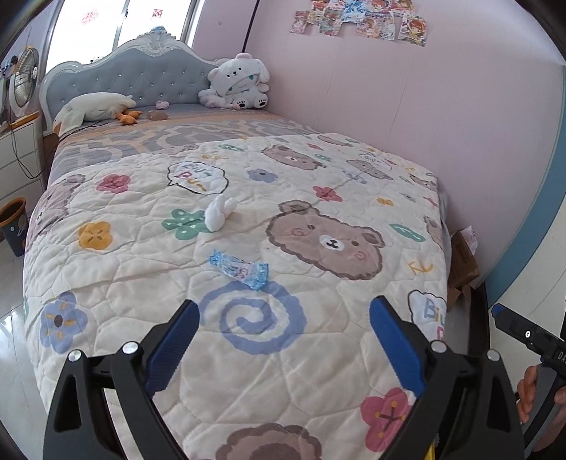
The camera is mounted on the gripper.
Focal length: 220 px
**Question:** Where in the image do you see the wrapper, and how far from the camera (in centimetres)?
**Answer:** <239, 269>, 29 centimetres

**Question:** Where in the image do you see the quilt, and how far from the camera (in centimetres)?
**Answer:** <320, 356>, 21 centimetres

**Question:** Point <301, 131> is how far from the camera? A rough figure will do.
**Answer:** 147 centimetres

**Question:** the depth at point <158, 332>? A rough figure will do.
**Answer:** 8 centimetres

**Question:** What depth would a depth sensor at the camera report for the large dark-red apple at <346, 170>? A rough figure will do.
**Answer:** no large dark-red apple visible

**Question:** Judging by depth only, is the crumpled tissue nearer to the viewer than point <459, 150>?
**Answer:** yes

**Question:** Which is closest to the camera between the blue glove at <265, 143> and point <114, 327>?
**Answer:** no blue glove in this image

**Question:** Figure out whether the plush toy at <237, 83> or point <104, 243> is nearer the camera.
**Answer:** point <104, 243>

